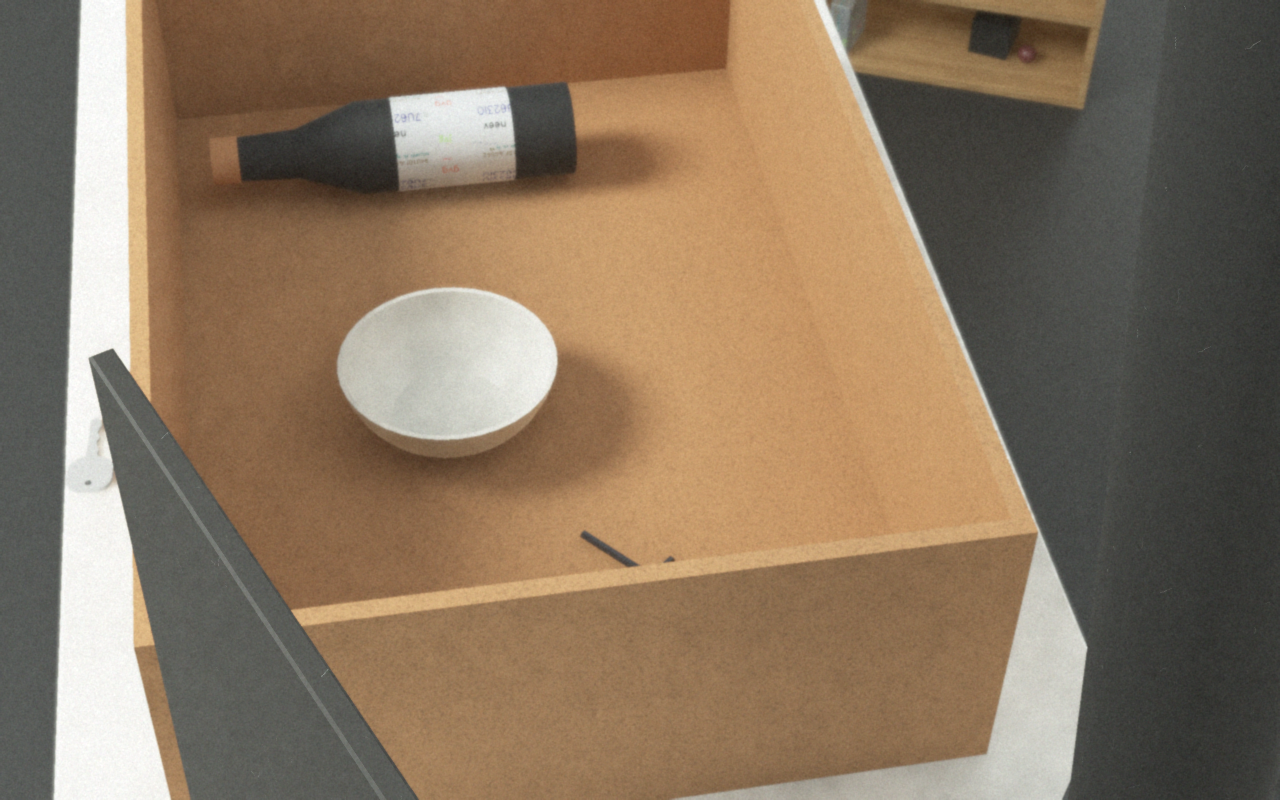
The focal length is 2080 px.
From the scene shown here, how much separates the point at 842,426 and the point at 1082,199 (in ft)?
5.160

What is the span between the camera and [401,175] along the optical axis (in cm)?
132.6

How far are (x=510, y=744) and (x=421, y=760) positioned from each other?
42 millimetres

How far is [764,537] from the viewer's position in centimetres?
115.2

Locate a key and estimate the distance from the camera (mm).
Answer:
[90,466], 1180 mm

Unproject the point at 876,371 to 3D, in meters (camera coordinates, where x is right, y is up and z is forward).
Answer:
(0.131, 0.016, 1.148)

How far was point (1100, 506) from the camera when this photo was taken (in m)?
2.313

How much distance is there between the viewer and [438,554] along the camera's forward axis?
1139 millimetres

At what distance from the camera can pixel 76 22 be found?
9.612ft

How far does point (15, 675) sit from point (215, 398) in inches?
40.07

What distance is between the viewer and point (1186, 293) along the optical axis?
0.542 m

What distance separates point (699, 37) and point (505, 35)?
136 millimetres

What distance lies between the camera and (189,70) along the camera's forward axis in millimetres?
1383

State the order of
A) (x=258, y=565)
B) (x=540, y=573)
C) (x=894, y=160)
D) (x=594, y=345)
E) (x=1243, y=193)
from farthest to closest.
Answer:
(x=894, y=160) > (x=594, y=345) > (x=540, y=573) > (x=258, y=565) > (x=1243, y=193)

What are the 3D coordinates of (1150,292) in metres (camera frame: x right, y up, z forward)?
(0.137, 0.029, 0.556)

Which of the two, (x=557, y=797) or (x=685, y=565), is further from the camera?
(x=557, y=797)

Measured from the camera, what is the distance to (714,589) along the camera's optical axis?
0.922 m

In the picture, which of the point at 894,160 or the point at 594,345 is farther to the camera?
the point at 894,160
